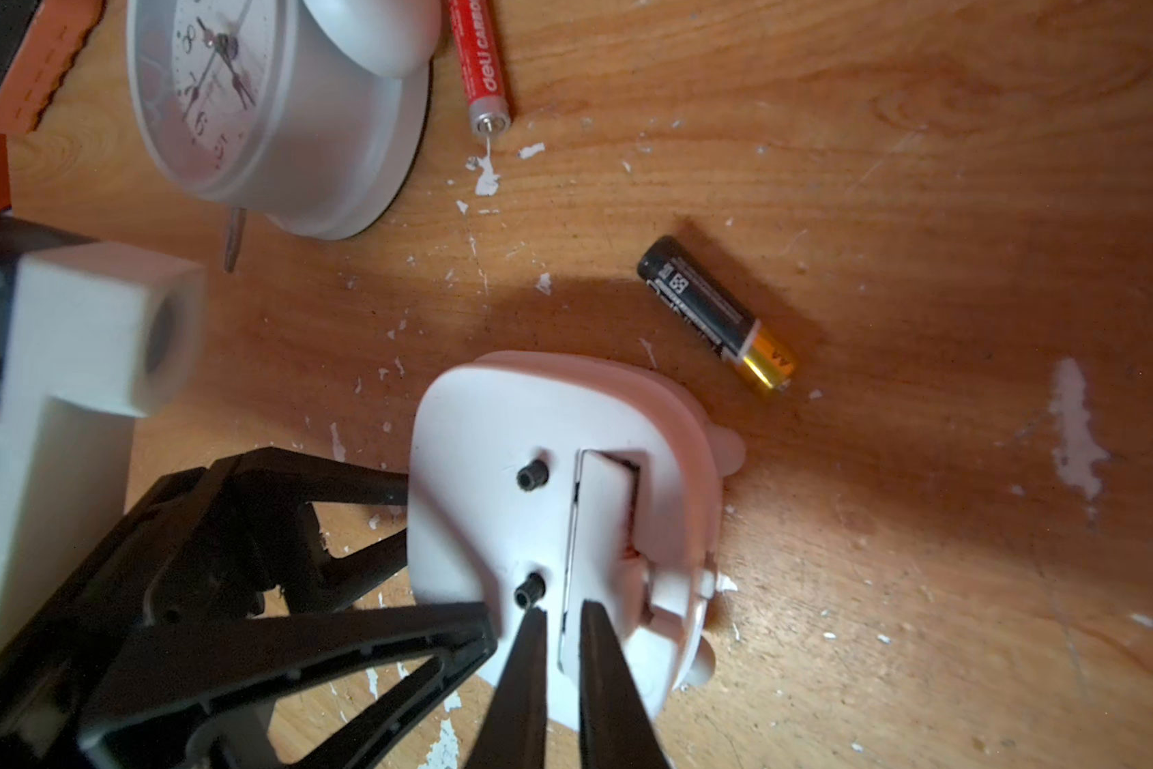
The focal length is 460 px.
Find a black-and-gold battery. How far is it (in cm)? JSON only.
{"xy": [737, 335], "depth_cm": 11.8}
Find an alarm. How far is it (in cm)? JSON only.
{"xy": [277, 65], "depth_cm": 13.8}
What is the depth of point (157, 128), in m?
0.18
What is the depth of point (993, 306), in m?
0.10
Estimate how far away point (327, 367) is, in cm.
22.3
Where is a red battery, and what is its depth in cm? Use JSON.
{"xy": [468, 8], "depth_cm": 15.2}
